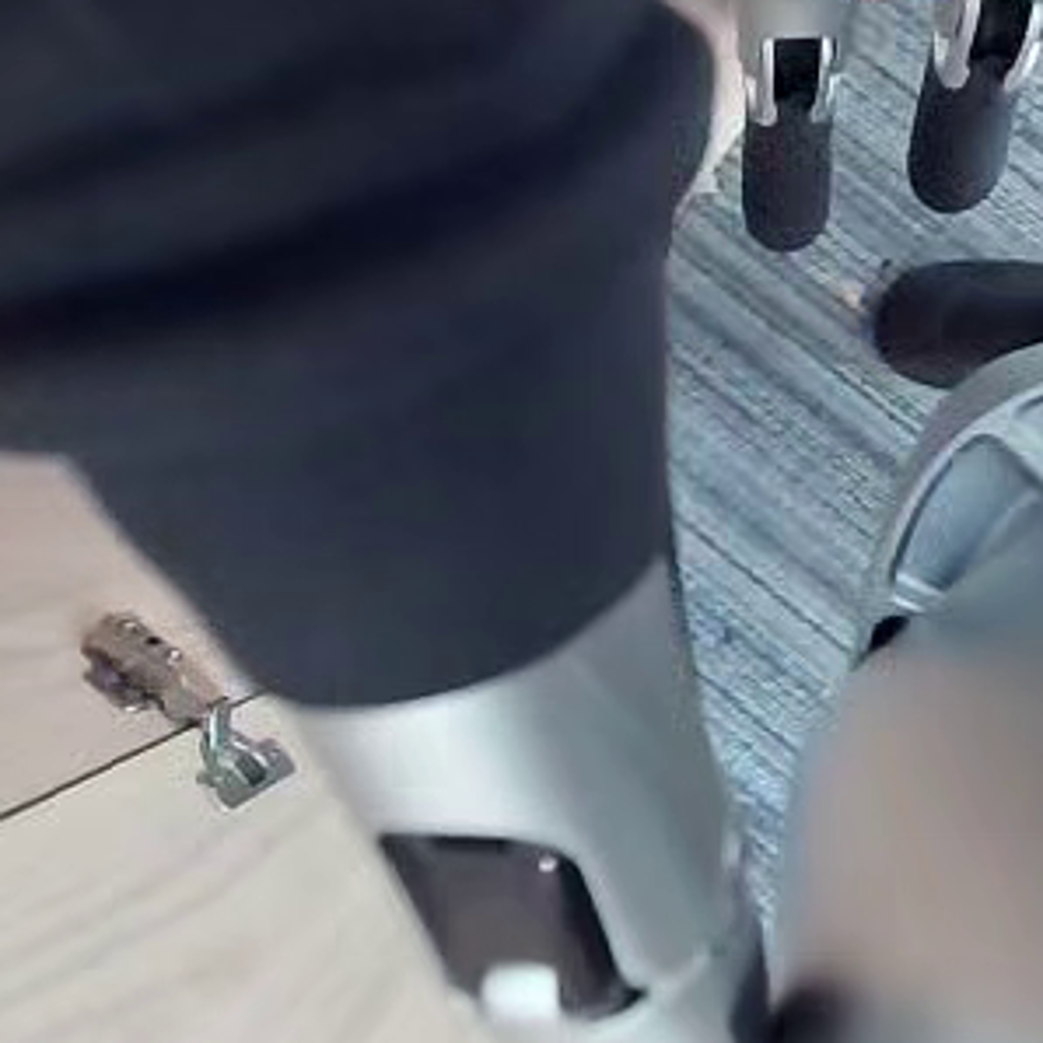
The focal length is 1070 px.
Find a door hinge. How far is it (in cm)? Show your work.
Position in the image: (187, 701)
Edge pixels: (94, 621), (271, 786)
Size in pixels = sqrt((271 - 94)**2 + (786 - 621)**2) = 242 px
Real size ~ 10.5 cm
Distance = focal length * real size / size in pixels = 1070 * 10.5 / 242 = 46.4 cm
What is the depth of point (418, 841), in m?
0.073
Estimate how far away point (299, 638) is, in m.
0.064
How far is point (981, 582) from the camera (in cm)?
10.6
